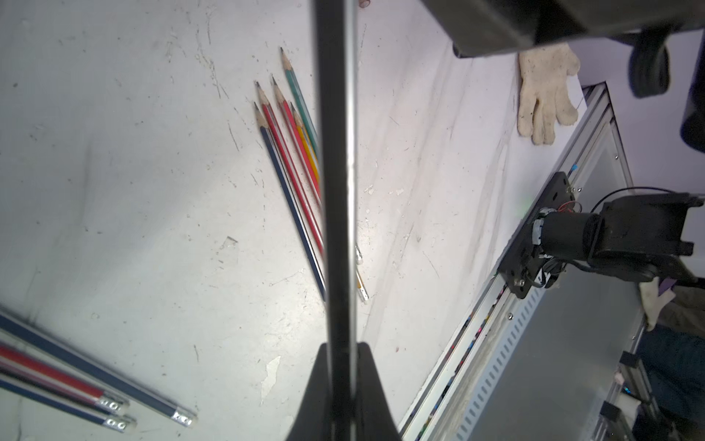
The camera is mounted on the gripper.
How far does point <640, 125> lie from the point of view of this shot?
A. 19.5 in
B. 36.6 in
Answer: A. 19.5 in
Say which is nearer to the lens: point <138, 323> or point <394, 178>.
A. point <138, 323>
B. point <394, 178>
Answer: A. point <138, 323>
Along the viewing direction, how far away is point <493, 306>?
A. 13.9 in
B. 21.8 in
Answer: A. 13.9 in
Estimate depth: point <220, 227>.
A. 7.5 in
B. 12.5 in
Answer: A. 7.5 in
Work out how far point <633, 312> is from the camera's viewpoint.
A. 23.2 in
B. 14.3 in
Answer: A. 23.2 in
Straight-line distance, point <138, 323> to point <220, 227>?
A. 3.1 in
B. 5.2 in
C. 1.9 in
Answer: A. 3.1 in
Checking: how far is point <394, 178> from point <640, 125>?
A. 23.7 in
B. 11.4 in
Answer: A. 23.7 in
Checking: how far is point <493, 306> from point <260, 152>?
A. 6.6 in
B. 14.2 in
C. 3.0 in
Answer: B. 14.2 in
